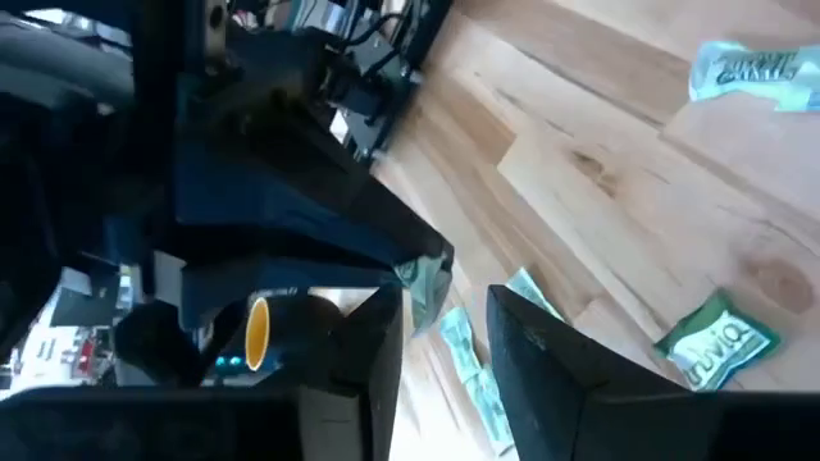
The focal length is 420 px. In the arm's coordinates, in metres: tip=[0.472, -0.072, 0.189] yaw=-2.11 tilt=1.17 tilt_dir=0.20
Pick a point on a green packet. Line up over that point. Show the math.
Green packet: at (719, 339)
Spot straight below the gripper: (743, 350)
Offset right in the picture ≈ -0.009 m
Offset up in the picture ≈ 0.007 m
Picture right, in the arm's axes = (cos(yaw), sin(yaw)) = (cos(-2.11), sin(-2.11)) = (-0.513, -0.858)
Picture up, in the arm's axes = (-sin(yaw), cos(yaw)) = (0.858, -0.513)
Move = offset right · picture right + offset up · picture up = -0.009 · (-0.513, -0.858) + 0.007 · (0.858, -0.513) = (0.011, 0.004) m
New position = tip + move = (0.472, -0.072) + (0.011, 0.004) = (0.483, -0.068) m
Length of the move = √(0.011² + 0.004²) = 0.012 m
Lined up before moving (within 0.02 m)? 0.012 < 0.02, so yes
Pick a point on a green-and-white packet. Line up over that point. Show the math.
Green-and-white packet: at (775, 74)
Spot straight below the gripper: (743, 350)
Offset right in the picture ≈ 0.050 m
Offset up in the picture ≈ 0.124 m
Picture right, in the arm's axes = (cos(yaw), sin(yaw)) = (cos(-2.11), sin(-2.11)) = (-0.513, -0.858)
Picture up, in the arm's axes = (-sin(yaw), cos(yaw)) = (0.858, -0.513)
Move = offset right · picture right + offset up · picture up = 0.050 · (-0.513, -0.858) + 0.124 · (0.858, -0.513) = (0.081, -0.107) m
New position = tip + move = (0.472, -0.072) + (0.081, -0.107) = (0.553, -0.179) m
Length of the move = √(0.081² + (-0.107)²) = 0.134 m
Lined up before moving (within 0.02 m)? 0.134 ≥ 0.02, so no
